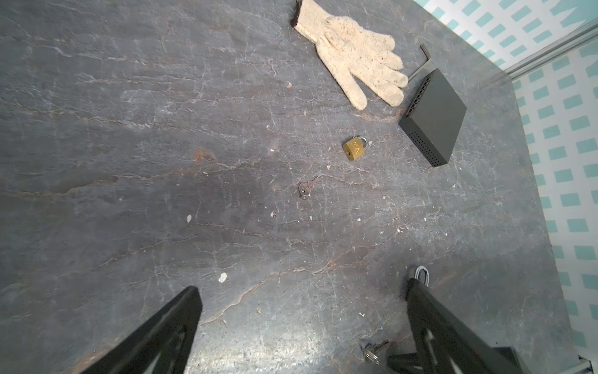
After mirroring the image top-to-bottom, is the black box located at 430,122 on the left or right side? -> Right.
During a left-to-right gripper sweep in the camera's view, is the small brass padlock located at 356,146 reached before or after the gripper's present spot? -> After.
